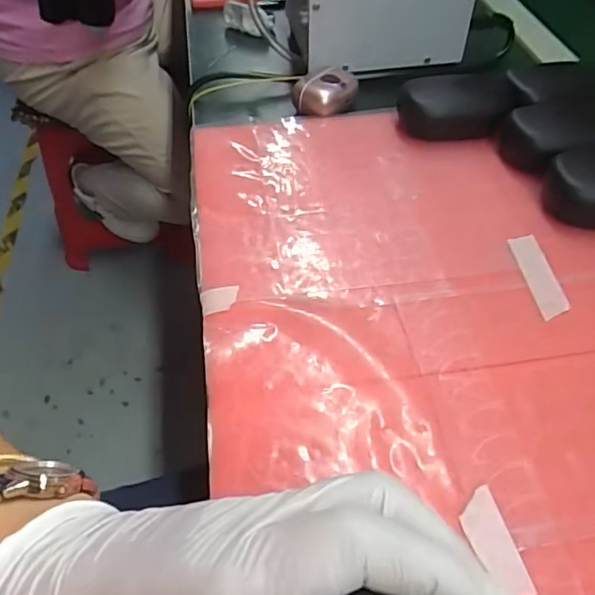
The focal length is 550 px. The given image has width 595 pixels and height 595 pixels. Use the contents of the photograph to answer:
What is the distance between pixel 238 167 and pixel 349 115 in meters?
0.116

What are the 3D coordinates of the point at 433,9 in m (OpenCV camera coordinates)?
(0.119, -0.252, 0.478)

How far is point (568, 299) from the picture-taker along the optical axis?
13.22 inches

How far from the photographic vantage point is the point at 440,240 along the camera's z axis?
0.371 m

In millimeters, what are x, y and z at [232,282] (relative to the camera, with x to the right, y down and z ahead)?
(-42, -10, 349)

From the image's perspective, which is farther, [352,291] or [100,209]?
[100,209]

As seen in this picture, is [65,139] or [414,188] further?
[65,139]

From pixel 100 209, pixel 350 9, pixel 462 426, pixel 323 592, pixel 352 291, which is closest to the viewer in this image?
pixel 323 592

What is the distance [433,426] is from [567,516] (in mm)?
71

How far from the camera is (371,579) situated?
128 mm

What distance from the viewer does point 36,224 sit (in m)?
1.373

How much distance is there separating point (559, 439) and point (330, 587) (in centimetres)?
19.5

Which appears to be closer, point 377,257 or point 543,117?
point 377,257

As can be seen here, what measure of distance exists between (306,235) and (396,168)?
0.101m

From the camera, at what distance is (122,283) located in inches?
49.73

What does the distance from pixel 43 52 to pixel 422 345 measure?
880 mm

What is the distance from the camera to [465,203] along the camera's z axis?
39.2 cm

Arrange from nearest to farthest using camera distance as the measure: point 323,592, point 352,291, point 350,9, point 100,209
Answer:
point 323,592
point 352,291
point 350,9
point 100,209

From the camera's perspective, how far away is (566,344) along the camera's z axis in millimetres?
313

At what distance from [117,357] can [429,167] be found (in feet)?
3.328

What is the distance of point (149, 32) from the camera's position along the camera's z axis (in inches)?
38.70

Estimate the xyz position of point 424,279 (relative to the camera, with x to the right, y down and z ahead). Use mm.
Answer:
(81, -12, 349)

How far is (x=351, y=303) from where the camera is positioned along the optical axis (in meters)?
0.338
